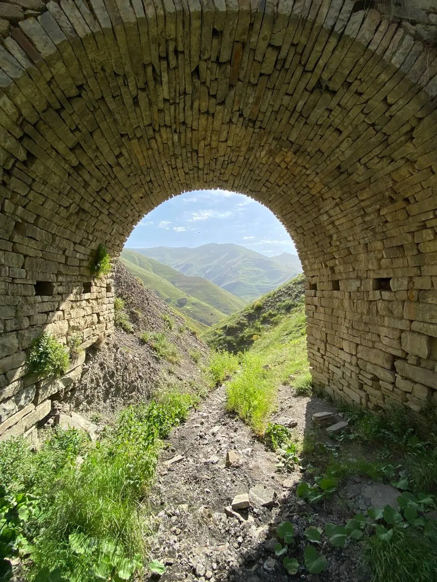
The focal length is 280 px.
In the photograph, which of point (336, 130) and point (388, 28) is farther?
point (336, 130)

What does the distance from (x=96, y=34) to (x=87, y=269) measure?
3.95 m

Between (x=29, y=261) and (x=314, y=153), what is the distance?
4.28 meters

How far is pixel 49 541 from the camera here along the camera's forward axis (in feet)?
8.15

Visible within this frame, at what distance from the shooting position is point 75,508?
2777 mm

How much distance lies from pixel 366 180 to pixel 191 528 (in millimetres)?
4911

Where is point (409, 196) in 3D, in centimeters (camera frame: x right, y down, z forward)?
(238, -119, 348)

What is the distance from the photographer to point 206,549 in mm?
2951

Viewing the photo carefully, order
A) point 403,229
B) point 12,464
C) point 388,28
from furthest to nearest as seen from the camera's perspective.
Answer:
point 403,229
point 12,464
point 388,28

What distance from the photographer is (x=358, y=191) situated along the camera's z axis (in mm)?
4074

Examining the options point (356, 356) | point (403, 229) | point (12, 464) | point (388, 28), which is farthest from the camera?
point (356, 356)

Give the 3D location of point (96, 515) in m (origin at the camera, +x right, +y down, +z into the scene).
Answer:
(-1.21, 2.23, 2.77)

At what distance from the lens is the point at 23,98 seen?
2.56 meters

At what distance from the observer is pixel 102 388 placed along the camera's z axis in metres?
5.79

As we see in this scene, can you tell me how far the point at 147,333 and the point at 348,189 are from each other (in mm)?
6674

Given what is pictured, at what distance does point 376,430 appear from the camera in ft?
13.8

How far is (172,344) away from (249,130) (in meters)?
7.07

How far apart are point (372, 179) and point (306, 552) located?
4.28 metres

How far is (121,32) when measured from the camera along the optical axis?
8.05ft

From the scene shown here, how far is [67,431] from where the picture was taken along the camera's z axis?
429 cm

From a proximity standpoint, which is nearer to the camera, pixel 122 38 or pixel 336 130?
pixel 122 38

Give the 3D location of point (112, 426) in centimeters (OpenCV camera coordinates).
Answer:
(-202, 259, 530)

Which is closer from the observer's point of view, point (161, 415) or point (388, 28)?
point (388, 28)
